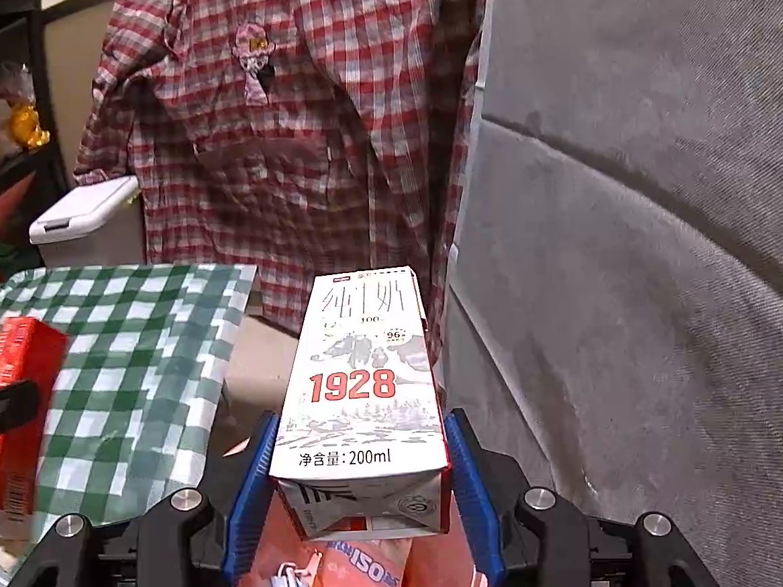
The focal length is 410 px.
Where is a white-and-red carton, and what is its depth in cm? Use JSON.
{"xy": [360, 455], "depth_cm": 10.0}
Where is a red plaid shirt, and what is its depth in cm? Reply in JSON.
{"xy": [337, 174], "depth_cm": 59.9}
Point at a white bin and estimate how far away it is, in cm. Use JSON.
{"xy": [95, 225], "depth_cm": 61.9}
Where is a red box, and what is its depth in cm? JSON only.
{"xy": [13, 364], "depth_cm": 13.5}
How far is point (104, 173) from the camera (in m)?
0.739
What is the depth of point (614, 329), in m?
0.187
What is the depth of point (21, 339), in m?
0.141
